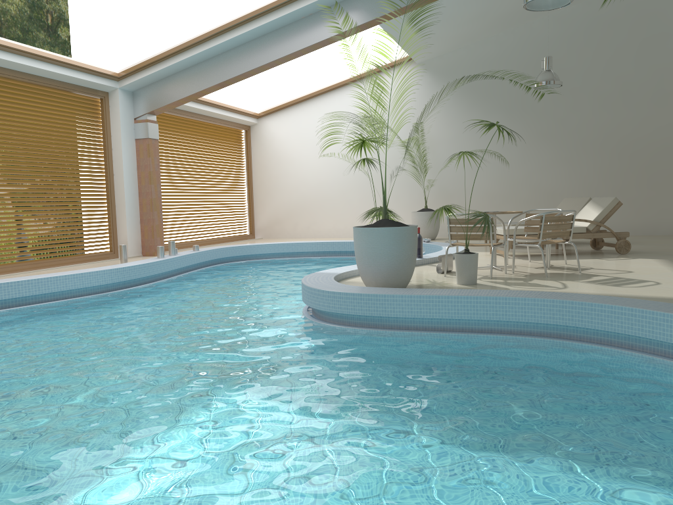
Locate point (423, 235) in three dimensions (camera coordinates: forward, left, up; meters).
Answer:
(13.02, -1.95, 0.39)

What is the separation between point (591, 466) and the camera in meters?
2.48

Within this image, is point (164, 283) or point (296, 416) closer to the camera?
point (296, 416)

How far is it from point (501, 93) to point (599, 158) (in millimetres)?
2591

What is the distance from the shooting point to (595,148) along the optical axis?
12.7 metres

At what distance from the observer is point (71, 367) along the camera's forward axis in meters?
4.30

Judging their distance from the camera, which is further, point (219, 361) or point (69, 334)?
point (69, 334)

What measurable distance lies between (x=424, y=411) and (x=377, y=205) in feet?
37.9

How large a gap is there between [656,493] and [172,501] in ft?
6.16

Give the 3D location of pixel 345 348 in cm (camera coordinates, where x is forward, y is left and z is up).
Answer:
(463, -7, -76)

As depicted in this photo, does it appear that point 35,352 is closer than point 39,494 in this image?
No

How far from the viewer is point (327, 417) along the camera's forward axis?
3.14 metres

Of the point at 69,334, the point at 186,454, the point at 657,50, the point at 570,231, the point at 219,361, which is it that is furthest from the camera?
the point at 657,50

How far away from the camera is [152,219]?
429 inches

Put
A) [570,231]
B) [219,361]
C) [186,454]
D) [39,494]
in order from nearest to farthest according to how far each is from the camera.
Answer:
[39,494] < [186,454] < [219,361] < [570,231]

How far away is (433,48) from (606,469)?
39.3 ft

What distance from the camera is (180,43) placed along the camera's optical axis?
32.5 feet

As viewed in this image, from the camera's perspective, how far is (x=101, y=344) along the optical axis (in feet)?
16.5

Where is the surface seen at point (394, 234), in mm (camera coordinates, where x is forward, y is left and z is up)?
(5633, -562, 175)

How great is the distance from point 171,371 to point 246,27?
7.00m

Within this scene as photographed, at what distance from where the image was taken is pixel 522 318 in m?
4.79

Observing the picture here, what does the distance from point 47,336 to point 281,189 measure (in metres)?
10.4

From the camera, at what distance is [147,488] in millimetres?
2404
